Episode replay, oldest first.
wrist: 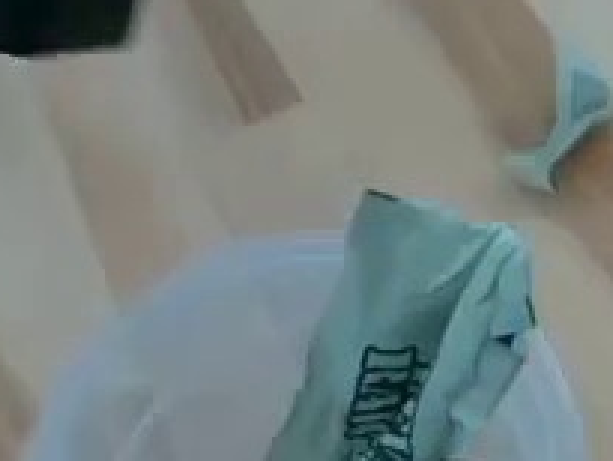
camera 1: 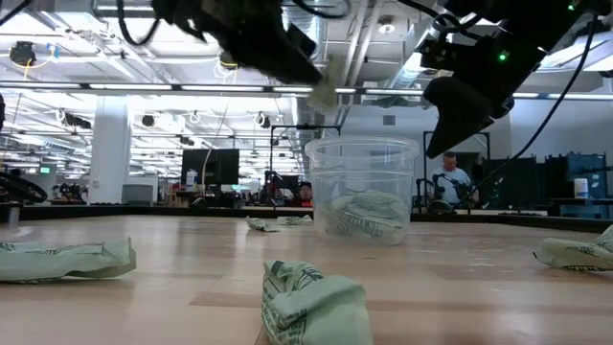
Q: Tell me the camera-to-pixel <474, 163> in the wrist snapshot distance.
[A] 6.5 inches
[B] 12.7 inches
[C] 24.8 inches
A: [B] 12.7 inches
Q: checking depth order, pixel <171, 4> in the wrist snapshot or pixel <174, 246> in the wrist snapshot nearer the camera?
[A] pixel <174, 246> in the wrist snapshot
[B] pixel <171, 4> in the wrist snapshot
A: [A] pixel <174, 246> in the wrist snapshot
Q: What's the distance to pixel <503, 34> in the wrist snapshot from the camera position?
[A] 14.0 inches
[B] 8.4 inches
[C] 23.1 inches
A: [A] 14.0 inches
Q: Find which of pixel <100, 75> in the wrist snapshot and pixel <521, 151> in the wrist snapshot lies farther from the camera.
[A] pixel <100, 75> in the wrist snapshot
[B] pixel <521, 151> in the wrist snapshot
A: [A] pixel <100, 75> in the wrist snapshot
